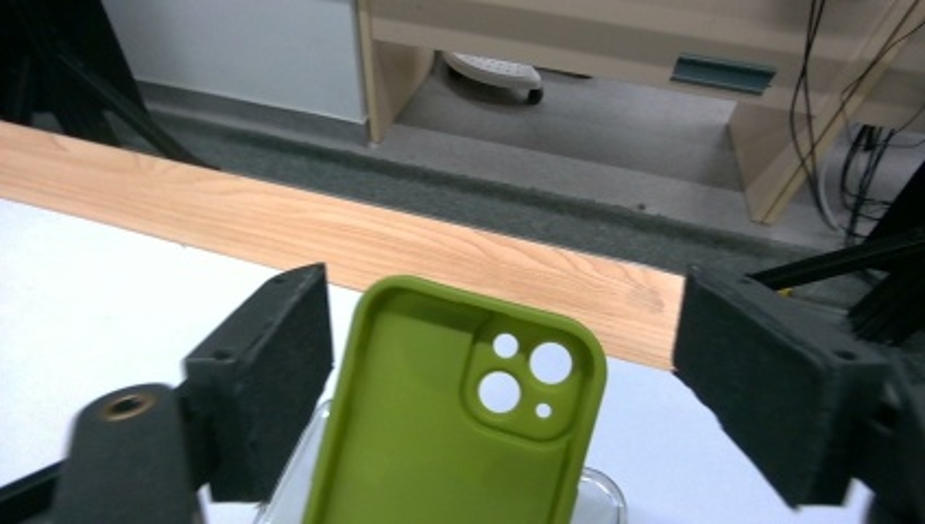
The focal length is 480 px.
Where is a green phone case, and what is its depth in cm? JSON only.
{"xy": [435, 457], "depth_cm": 14.7}
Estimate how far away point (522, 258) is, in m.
0.33
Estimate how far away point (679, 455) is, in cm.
22.3
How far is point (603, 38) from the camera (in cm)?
112.3
